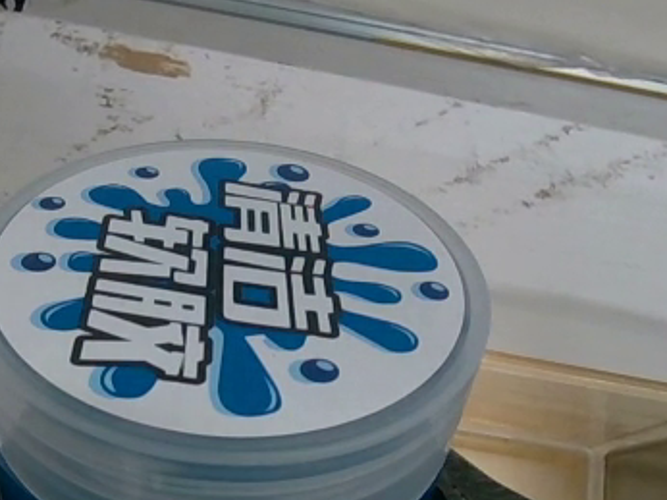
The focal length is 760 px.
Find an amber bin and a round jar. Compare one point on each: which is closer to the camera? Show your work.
Amber bin: pixel (642, 460), depth ≈ 21.9 cm
Round jar: pixel (232, 334), depth ≈ 8.3 cm
Compare the depths: 8.3 < 21.9
Answer: round jar
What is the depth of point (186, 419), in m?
0.073
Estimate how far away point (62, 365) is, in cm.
7.7
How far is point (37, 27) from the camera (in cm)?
26.2
